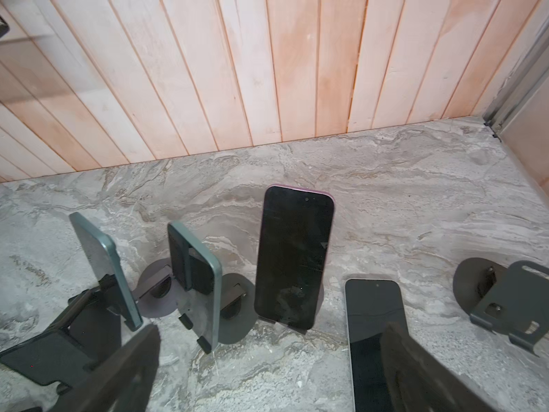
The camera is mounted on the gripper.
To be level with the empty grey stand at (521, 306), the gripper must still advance 4 inches.
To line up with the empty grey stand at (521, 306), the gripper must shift right.
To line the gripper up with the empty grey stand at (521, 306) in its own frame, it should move 10 inches to the right and 4 inches down.
